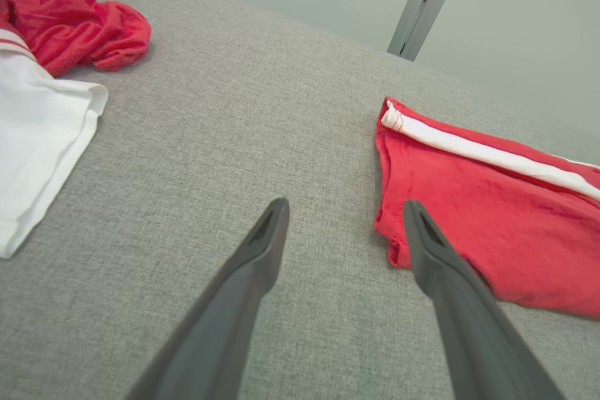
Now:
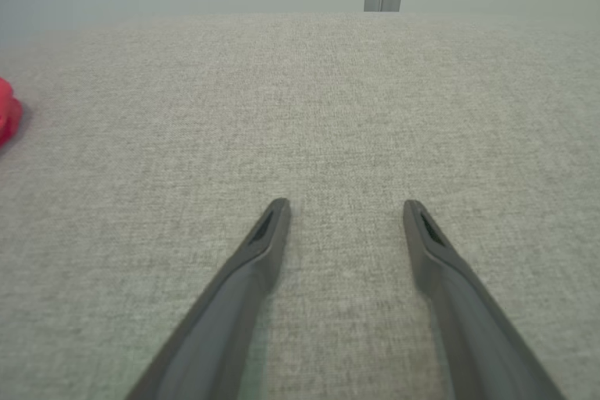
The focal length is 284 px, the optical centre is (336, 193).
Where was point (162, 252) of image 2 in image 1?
[230, 148]
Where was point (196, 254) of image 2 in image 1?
[247, 154]
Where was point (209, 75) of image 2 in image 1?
[269, 63]
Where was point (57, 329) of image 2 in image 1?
[175, 162]
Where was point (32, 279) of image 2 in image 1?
[162, 138]
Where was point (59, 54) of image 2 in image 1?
[167, 8]
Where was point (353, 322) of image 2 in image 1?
[311, 204]
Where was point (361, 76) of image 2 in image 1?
[359, 97]
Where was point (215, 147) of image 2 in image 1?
[265, 108]
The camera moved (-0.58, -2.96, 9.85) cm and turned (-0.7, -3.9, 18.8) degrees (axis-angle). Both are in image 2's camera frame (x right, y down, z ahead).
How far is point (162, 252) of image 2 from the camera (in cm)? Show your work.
In image 1: (230, 148)
Lens distortion: small
Corrected for the turn = (230, 148) rotated by (0.7, 3.9, -18.8) degrees = (242, 178)
Disparity in x = 242 - 162 = 80 px
Pixels from centre = 242 - 336 = -94 px
Depth = (focal length × move right - pixels from centre × move ahead) / disparity = (284 × (-0.58) - (-94) × 9.85) / 80 = (-164.72 - (-925.9)) / 80 = 761.18 / 80 = 9.5 cm
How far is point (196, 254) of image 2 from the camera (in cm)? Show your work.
In image 1: (247, 154)
Lens distortion: small
Corrected for the turn = (247, 154) rotated by (0.7, 3.9, -18.8) degrees = (259, 178)
Disparity in y = 178 - 254 = -76 px
Pixels from centre = 178 - 193 = -15 px
Depth = (focal length × move down - pixels from centre × move ahead) / disparity = (284 × (-2.96) - (-15) × 9.85) / (-76) = (-840.64 - (-147.75)) / (-76) = -692.89 / (-76) = 9.1 cm
